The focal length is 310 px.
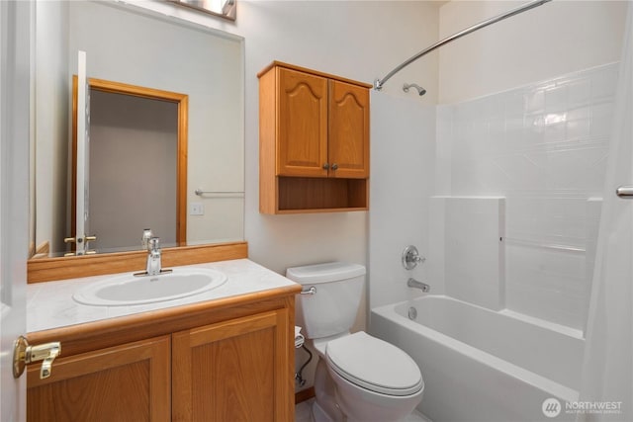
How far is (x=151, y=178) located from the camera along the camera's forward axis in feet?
4.75

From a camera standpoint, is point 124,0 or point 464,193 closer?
point 124,0

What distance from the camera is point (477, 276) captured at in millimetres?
2164

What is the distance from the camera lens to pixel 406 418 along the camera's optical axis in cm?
171

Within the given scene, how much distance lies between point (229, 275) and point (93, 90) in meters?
0.98

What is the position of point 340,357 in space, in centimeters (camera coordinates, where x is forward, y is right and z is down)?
(141, 11, 67)

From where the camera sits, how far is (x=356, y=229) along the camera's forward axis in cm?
206

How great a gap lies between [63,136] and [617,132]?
1946 millimetres

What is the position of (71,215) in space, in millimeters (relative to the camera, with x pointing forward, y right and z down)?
(1283, -1017, 21)

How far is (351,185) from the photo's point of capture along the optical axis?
6.54ft

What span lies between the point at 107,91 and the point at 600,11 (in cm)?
256

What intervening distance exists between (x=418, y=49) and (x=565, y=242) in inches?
66.7

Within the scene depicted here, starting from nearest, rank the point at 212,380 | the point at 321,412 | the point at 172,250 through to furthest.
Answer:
the point at 212,380 < the point at 172,250 < the point at 321,412

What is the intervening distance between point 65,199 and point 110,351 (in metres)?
0.76

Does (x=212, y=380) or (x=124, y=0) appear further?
(x=124, y=0)

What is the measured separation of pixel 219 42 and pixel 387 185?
133cm

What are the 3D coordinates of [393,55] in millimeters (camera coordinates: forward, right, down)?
(2244, 557, -1129)

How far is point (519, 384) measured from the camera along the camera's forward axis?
1302 millimetres

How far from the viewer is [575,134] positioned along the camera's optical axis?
1.75 metres

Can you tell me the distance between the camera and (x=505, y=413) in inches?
53.4

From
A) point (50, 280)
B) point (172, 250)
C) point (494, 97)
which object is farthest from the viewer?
point (494, 97)

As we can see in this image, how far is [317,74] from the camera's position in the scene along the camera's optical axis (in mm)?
1615

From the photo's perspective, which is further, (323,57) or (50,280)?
(323,57)
